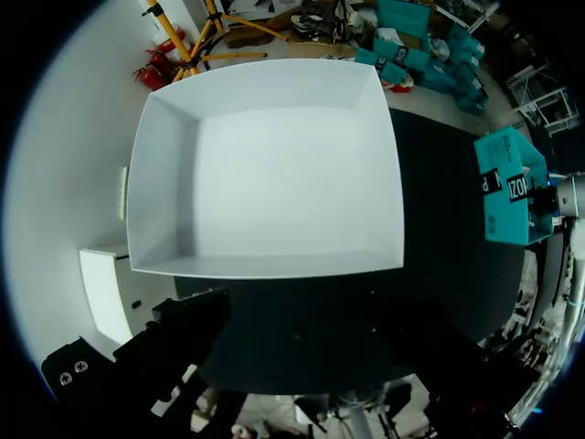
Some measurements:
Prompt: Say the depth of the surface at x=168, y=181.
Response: 0.308 m

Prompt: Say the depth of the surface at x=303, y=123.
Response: 0.340 m

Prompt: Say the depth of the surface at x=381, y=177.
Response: 0.253 m

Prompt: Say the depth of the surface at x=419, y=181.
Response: 0.347 m

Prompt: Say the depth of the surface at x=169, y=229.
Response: 0.314 m

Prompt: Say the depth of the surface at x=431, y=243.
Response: 0.348 m

